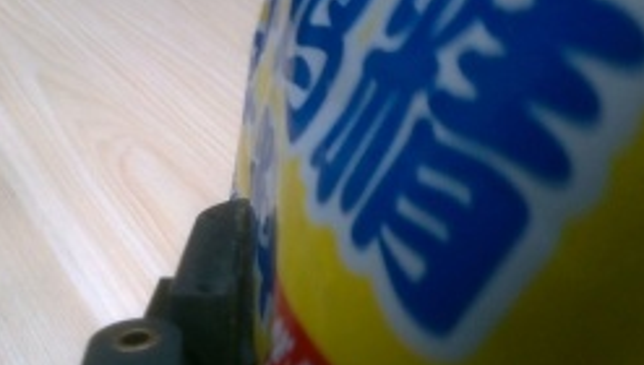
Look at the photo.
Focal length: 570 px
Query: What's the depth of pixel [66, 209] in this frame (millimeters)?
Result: roughly 240 mm
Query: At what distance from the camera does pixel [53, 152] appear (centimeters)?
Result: roughly 27.2 cm
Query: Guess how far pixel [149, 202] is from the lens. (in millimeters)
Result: roughly 261 mm
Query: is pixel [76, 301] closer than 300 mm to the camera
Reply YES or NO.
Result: YES
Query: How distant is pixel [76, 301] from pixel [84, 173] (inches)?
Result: roughly 3.3 in
